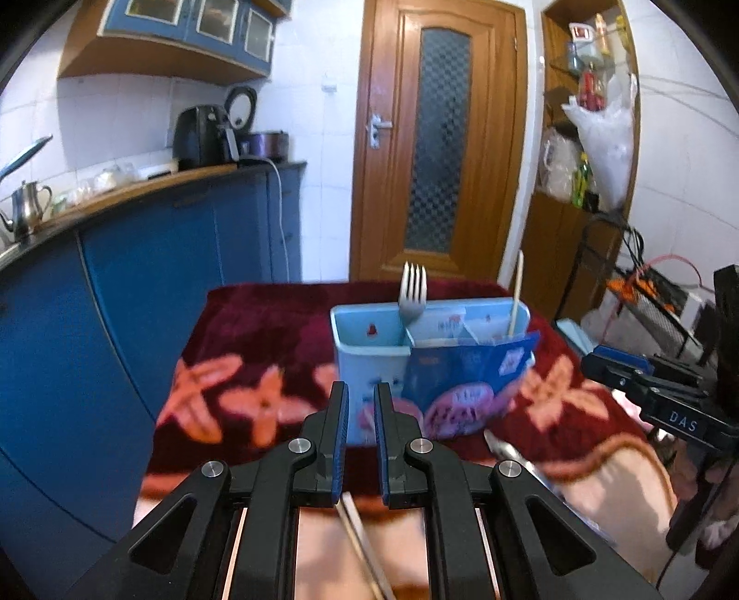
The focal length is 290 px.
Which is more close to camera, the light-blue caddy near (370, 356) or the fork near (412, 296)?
That's the light-blue caddy.
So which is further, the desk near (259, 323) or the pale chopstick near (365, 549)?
The desk is farther.
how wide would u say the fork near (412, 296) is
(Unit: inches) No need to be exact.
1 in
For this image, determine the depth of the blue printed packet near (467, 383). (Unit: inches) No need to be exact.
It's about 8 in away.
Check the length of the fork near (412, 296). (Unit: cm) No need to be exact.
close to 6 cm
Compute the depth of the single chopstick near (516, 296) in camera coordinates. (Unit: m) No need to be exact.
The single chopstick near (516, 296) sits about 0.26 m away.
